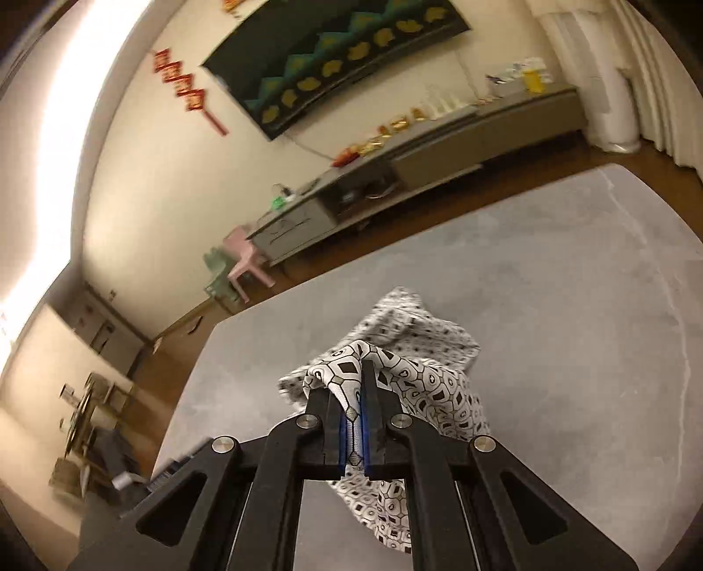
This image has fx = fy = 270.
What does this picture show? It shows a black gripper grasping a black-and-white patterned cloth above a grey surface in a living room.
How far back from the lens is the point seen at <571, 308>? 26.4 centimetres
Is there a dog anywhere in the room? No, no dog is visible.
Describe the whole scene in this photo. A black two-fingered gripper holds a white cloth with a black geometric pattern over a large grey surface. Behind it is a living room with a wall-mounted screen above a long, low cabinet, with small pink and green chairs nearby. The view is tilted, and a dining area and a bright strip of light appear on the left.
